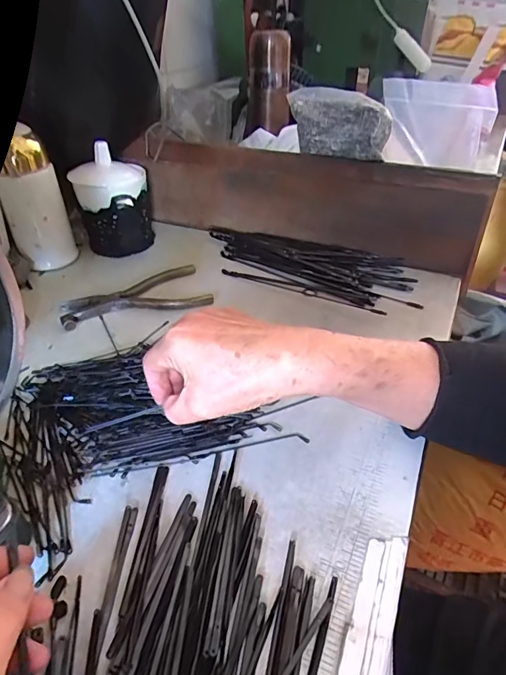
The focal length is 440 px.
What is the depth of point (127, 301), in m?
0.48
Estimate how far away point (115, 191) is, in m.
0.52
